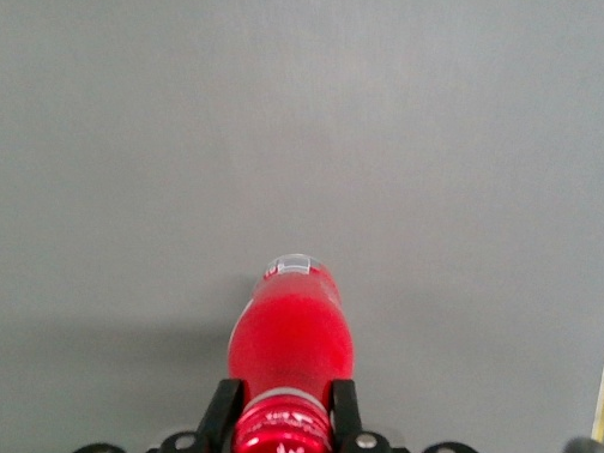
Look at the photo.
Operator: How much is the distance from point (x=561, y=16) to the coke bottle seen at (x=287, y=342)? (in centimeters)
Robot: 38 centimeters.
